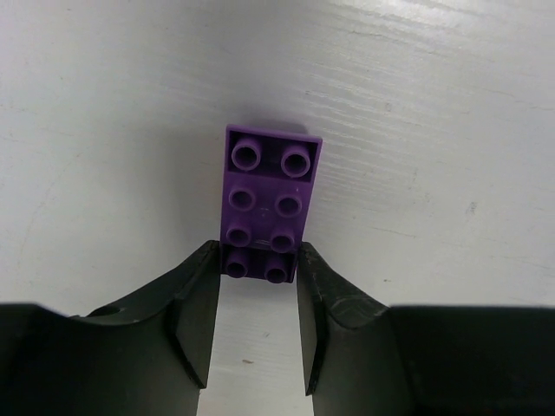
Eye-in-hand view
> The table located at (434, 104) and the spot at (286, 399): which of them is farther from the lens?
The spot at (286, 399) is further away.
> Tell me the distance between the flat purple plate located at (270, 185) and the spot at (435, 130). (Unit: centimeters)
roughly 6.6 centimeters
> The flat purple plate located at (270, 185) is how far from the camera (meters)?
0.122 meters.
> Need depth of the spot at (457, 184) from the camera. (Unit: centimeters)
I'd say 13.9 centimeters.
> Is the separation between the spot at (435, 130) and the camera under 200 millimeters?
yep
